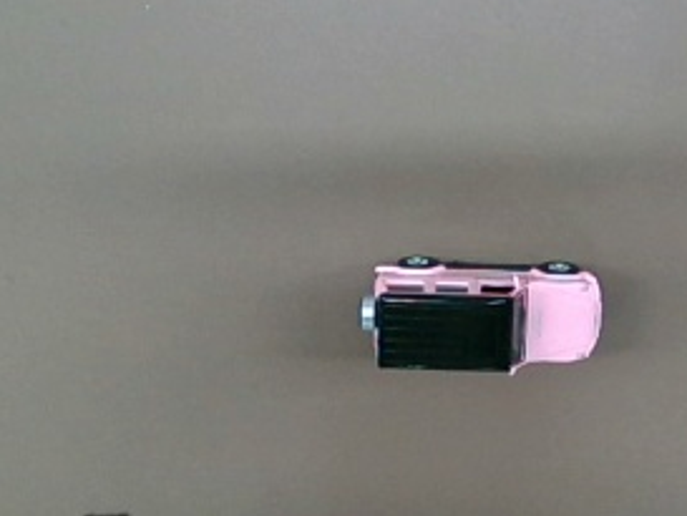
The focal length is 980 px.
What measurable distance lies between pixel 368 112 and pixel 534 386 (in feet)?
0.62

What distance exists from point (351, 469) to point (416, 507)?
0.152ft

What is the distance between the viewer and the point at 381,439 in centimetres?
59.5

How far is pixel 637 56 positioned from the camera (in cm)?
50.8

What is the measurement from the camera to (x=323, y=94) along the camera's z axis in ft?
1.77

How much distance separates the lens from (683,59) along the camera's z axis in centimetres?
50.5

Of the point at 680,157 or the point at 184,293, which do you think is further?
the point at 184,293

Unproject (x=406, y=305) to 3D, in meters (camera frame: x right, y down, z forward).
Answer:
(0.034, 0.024, 0.515)

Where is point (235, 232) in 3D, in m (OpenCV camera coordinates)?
(-0.059, -0.015, 0.568)

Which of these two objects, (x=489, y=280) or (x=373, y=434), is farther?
(x=373, y=434)

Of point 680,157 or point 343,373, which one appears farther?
point 343,373

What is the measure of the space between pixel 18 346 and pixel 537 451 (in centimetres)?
31.0

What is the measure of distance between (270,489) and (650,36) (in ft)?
1.14

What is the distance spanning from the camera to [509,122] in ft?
1.74

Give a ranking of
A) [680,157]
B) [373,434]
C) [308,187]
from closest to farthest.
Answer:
[680,157] < [308,187] < [373,434]

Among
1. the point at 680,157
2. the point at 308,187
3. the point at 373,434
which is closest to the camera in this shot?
the point at 680,157

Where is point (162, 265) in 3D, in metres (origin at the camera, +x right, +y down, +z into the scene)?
(-0.101, 0.003, 0.580)

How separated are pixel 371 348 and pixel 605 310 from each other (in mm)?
137

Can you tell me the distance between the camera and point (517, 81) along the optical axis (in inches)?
20.53

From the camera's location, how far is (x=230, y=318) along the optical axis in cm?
58.4

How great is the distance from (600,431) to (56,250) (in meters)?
0.33

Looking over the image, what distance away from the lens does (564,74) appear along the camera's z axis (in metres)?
0.52

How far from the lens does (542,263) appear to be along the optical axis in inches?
21.66
